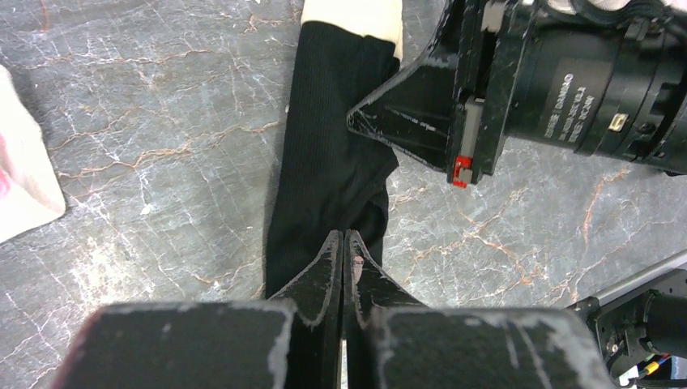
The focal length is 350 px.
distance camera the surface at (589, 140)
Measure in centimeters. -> 14.9
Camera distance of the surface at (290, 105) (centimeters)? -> 22.9
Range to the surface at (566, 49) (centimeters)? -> 14.1
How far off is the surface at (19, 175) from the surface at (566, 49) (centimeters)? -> 25.0
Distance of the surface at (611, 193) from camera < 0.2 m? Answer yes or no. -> No
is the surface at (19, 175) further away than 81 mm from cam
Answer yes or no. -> Yes
